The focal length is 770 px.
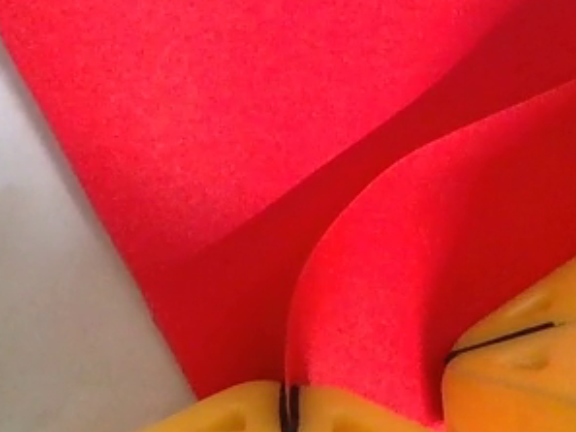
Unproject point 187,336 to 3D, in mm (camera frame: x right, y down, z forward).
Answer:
(-12, 14, 89)

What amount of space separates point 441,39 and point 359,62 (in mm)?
13

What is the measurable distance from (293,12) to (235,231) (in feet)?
0.087

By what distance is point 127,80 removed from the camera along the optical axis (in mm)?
80

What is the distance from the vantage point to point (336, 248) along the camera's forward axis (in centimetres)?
9.5

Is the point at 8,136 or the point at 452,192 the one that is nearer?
the point at 8,136

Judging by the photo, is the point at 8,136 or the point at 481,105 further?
the point at 481,105

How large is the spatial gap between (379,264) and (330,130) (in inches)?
0.72

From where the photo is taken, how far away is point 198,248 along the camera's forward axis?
0.088 metres

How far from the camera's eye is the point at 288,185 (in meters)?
0.092

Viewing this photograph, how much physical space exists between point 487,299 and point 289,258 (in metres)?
0.033

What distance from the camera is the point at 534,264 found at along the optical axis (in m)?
0.111

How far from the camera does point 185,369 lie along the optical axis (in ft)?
0.296

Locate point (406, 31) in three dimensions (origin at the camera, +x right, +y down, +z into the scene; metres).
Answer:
(0.015, -0.023, 0.096)

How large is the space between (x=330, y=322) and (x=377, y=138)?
0.94 inches

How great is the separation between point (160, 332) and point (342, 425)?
23 millimetres

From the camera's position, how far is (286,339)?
0.094 metres

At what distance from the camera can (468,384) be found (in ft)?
0.327

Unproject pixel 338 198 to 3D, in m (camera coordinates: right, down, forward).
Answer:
(0.006, -0.002, 0.095)

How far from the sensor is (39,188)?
0.080 metres
